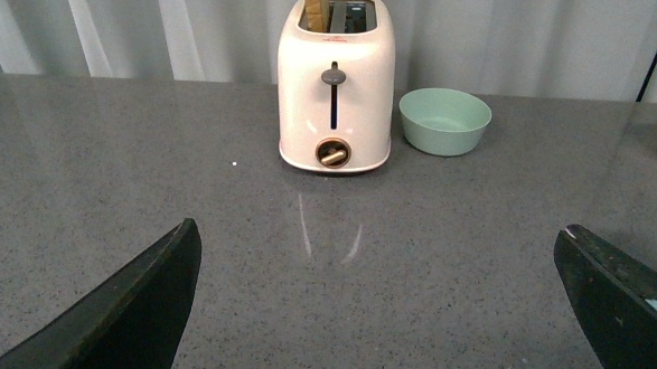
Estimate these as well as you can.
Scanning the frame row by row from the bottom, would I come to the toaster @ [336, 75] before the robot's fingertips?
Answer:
no
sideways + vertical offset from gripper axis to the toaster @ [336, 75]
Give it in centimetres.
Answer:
left 0.6 cm, down 9.2 cm
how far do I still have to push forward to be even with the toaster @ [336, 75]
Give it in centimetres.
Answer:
roughly 33.7 cm
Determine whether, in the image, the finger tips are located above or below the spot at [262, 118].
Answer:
below
